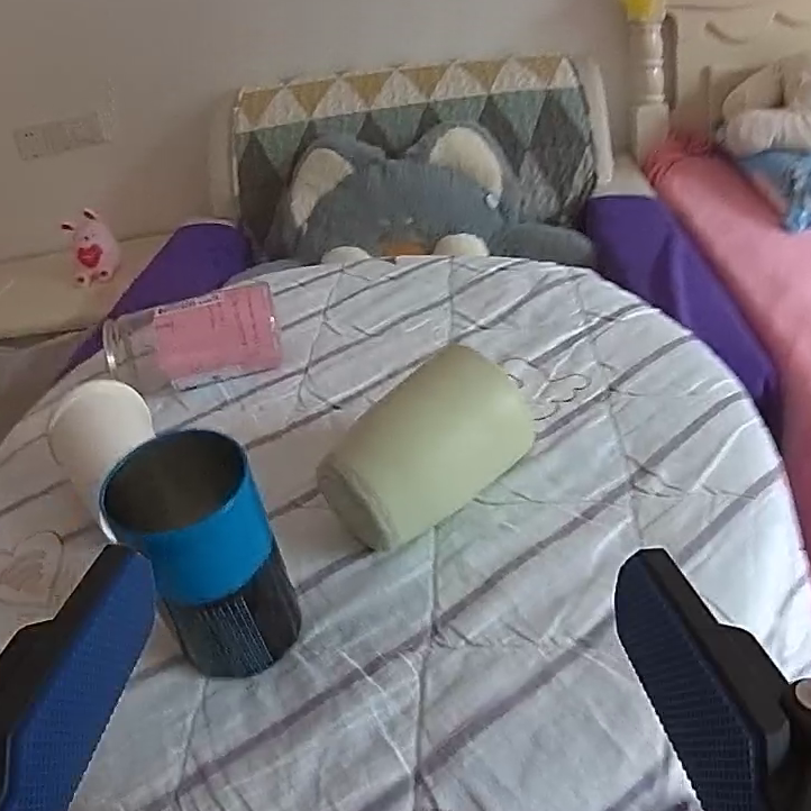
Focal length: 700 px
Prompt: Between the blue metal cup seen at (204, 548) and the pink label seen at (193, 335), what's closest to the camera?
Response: the blue metal cup

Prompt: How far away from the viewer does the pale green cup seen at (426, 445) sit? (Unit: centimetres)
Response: 35.5 cm

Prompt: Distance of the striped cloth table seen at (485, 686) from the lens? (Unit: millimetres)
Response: 287 mm

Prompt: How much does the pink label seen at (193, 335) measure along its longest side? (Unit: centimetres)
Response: 9.1 cm

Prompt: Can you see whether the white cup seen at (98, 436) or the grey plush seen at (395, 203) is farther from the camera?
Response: the grey plush

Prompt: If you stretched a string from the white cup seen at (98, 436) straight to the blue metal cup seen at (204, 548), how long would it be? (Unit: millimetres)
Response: 176 mm

